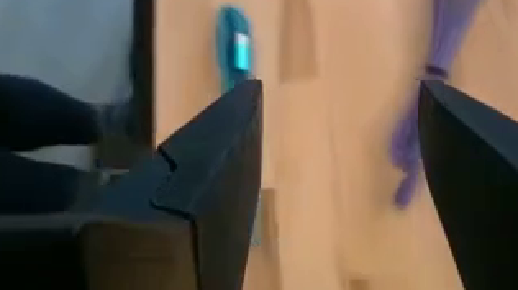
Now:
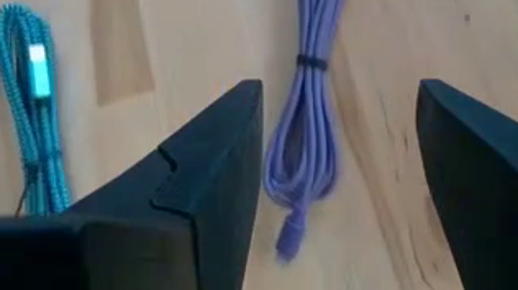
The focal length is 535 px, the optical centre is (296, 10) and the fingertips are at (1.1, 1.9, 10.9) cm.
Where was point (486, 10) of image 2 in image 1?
out of view
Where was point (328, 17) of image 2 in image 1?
[452, 40]
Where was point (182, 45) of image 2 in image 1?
[343, 48]
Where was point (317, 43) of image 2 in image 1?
[441, 58]
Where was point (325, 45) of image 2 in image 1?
[447, 59]
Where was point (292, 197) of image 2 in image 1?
[409, 165]
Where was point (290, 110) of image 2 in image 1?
[416, 102]
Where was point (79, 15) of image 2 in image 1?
[272, 19]
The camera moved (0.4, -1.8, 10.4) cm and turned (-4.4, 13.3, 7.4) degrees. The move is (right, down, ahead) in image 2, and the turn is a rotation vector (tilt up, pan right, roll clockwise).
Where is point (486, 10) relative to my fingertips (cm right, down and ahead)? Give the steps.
In image 1: out of view, so can't triangulate
Depth ~ 24.4 cm
Right of the camera = (x - centre x) * depth / focal length = (486 - 296) * 24.4 / 535 = 8.7 cm
Down from the camera = (y - centre y) * depth / focal length = (10 - 10) * 24.4 / 535 = 0.0 cm
Offset = (right, down, depth) - fingertips = (8.7, 0.0, 24.4) - (1.1, 1.9, 10.9) = (7.6, -1.9, 13.5) cm
Is that point where the fingertips would close? no
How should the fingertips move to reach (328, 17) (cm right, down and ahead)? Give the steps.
In image 1: (452, 40)
Lens distortion: small
Without the rotation = (452, 40) rotated by (4.4, -13.3, -7.4) degrees = (324, -13)
Shift in y = -13 - 17 = -30 px
Pixels from centre = -13 - 10 = -23 px
Depth = (focal length * move down - pixels from centre * move ahead) / shift = (535 * (-1.8) - (-23) * 10.4) / (-30) = (-963 - (-239.2)) / (-30) = -723.8 / (-30) = 24.1 cm
Right of the camera = (x - centre x) * depth / focal length = (328 - 296) * 24.1 / 535 = 1.4 cm
Down from the camera = (y - centre y) * depth / focal length = (17 - 10) * 24.1 / 535 = 0.3 cm
Offset = (right, down, depth) - fingertips = (1.4, 0.3, 24.1) - (1.1, 1.9, 10.9) = (0.3, -1.6, 13.2) cm
Is that point where the fingertips would close? no
